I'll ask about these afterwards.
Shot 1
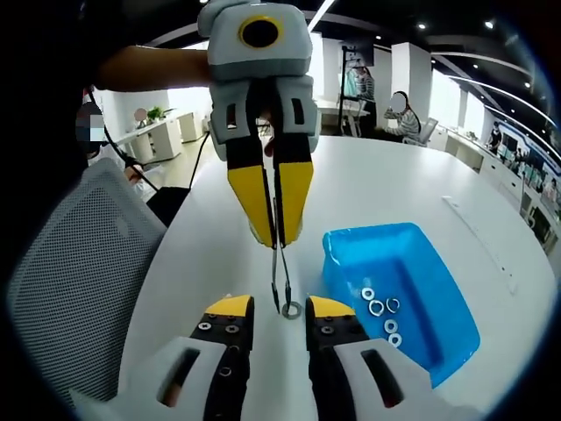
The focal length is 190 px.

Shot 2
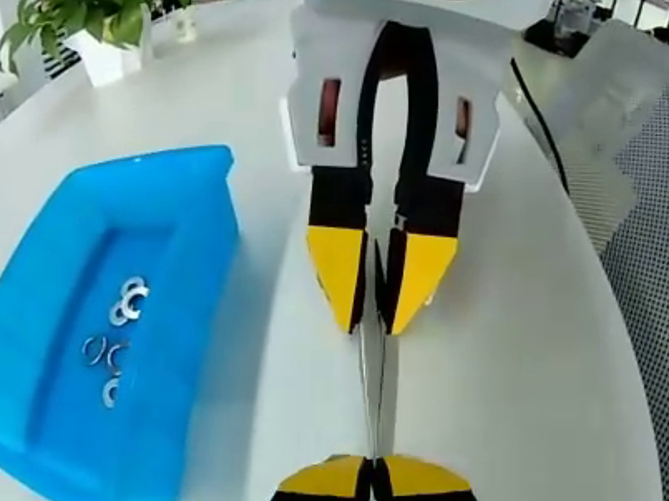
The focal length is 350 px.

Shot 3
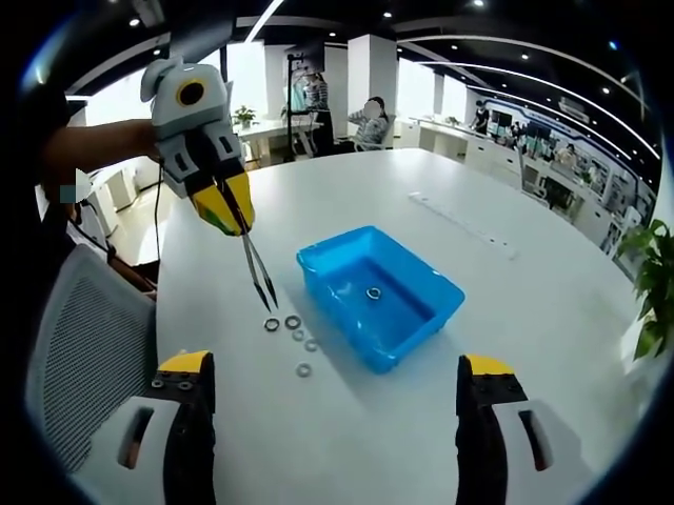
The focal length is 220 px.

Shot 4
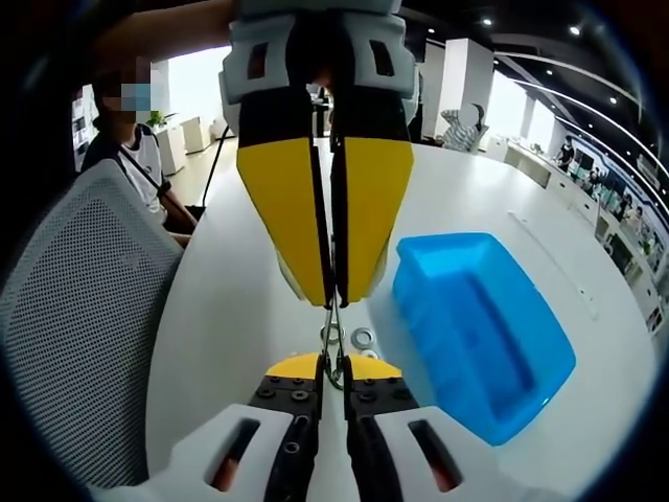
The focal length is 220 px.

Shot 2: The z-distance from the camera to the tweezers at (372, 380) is 0.137 m.
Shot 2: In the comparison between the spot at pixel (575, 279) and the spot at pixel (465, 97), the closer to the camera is the spot at pixel (465, 97).
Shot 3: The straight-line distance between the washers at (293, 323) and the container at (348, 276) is 0.101 m.
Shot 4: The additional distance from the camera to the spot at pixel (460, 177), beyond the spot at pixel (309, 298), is 0.405 m.
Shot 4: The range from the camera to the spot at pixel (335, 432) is 0.109 m.
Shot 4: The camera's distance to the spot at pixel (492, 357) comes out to 0.143 m.
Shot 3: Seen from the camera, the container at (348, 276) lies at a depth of 0.303 m.
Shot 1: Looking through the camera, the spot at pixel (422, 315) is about 0.133 m away.
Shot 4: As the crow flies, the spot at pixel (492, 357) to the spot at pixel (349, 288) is 0.177 m.
